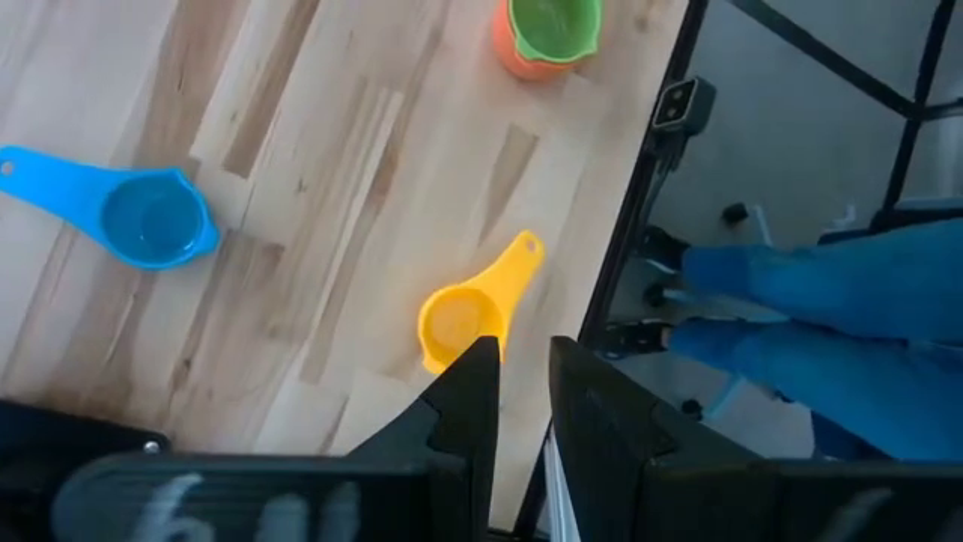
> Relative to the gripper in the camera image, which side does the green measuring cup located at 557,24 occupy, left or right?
right
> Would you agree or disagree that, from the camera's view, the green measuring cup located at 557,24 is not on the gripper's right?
disagree
